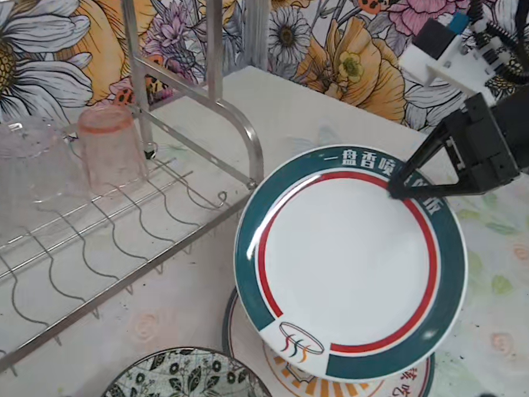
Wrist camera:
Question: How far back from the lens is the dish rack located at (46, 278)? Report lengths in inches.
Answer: 17.3 inches

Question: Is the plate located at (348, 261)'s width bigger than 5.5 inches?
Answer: yes

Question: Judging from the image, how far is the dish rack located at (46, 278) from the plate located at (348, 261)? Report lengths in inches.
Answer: 13.0 inches

